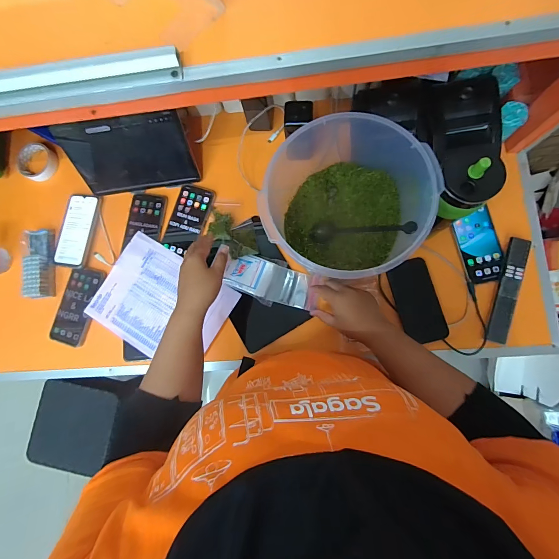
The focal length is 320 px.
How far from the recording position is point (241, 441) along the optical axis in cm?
26.6

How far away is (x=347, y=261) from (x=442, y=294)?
0.741ft

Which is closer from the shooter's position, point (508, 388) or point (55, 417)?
point (55, 417)

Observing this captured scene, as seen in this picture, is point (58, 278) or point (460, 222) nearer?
point (460, 222)

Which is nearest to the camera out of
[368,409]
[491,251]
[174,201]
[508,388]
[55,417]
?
[368,409]

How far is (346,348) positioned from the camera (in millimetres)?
636

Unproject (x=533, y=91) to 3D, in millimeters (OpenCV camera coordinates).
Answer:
(492, -364, 618)

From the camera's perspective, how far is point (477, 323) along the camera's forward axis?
24.05 inches

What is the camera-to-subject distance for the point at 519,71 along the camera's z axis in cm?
60.2

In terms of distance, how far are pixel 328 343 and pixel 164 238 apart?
420 mm

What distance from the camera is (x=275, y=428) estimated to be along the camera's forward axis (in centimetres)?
27.6

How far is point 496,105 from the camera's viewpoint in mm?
581

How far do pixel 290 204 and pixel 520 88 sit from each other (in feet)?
1.629

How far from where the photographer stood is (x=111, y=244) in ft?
2.324

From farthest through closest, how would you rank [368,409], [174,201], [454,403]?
[174,201], [454,403], [368,409]

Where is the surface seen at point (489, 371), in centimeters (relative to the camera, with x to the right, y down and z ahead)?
(81.6, 35.9, 122.6)

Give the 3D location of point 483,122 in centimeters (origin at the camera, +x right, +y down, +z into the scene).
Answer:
(37.8, -29.1, 59.1)

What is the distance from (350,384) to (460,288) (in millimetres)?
424

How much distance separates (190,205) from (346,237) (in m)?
0.354

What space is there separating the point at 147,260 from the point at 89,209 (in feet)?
0.625

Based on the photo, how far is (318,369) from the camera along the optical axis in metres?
0.429

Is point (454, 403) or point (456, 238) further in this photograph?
point (456, 238)

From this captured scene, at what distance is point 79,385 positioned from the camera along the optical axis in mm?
1082
